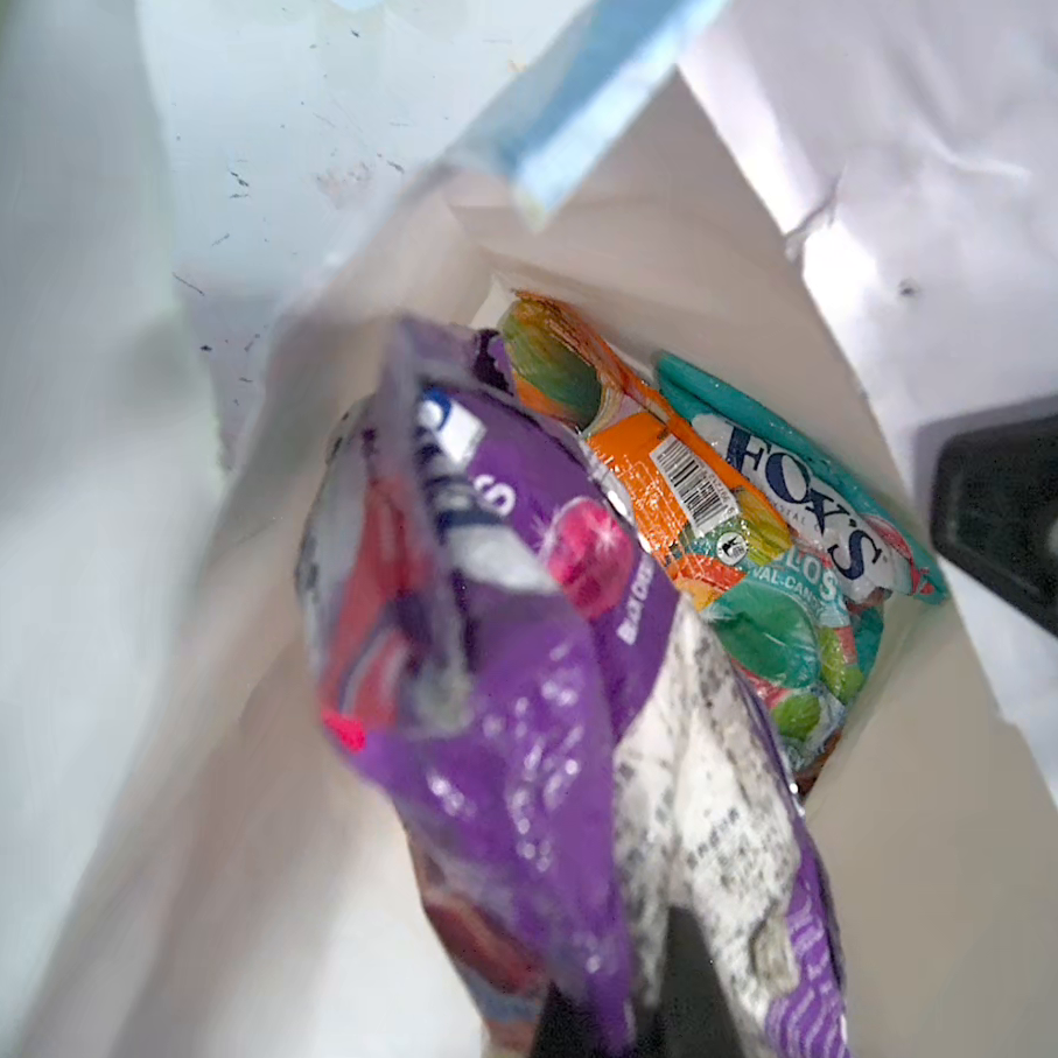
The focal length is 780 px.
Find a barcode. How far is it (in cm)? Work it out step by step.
Location: (707, 506)
Endpoints: (671, 437), (717, 526)
Apparent size = √((717 − 671)² + (526 − 437)²) = 100 px
Actual size ≈ 3.2 cm
Distance = focal length × actual size ÷ apparent size = 780 × 3.2 ÷ 100 = 25.0 cm
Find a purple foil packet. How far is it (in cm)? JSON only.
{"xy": [552, 721], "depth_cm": 7.4}
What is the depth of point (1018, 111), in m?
0.07
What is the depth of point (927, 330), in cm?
9.3
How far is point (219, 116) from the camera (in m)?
0.35
